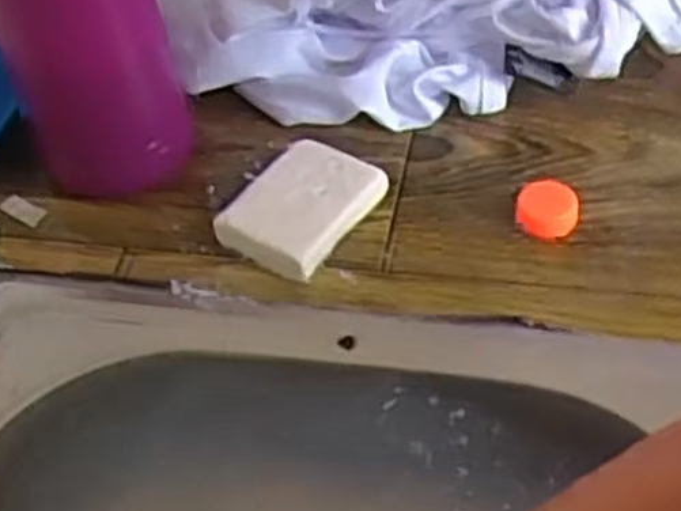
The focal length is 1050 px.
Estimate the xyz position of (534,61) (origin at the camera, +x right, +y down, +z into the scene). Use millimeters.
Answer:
(110, -109, 604)

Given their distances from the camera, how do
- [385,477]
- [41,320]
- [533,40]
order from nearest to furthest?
[385,477]
[41,320]
[533,40]

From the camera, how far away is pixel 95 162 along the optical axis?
0.589 m

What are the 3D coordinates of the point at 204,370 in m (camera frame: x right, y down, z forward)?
(-0.067, 0.057, 0.514)

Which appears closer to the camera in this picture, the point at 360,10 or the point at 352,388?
the point at 352,388

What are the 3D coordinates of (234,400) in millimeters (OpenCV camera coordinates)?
(-52, 71, 508)

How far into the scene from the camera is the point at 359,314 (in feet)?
1.699

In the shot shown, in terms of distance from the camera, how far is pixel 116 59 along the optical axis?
1.788 ft

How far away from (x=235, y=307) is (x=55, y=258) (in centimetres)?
10.9

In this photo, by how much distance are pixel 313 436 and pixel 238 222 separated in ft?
0.391

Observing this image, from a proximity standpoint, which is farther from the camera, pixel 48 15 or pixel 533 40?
pixel 533 40

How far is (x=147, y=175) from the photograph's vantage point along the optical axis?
1.964 feet

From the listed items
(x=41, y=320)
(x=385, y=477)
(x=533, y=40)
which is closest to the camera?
(x=385, y=477)

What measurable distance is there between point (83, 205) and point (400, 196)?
0.589 feet

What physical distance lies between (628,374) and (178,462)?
0.216 m

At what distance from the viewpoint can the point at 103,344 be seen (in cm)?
52.9

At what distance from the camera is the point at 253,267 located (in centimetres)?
55.0

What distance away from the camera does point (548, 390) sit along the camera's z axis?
1.604 feet

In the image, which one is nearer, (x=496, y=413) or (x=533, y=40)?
(x=496, y=413)

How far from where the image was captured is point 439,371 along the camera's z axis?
501 millimetres

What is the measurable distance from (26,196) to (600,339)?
0.330 metres

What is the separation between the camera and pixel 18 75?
0.552 meters

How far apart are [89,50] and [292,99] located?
127mm
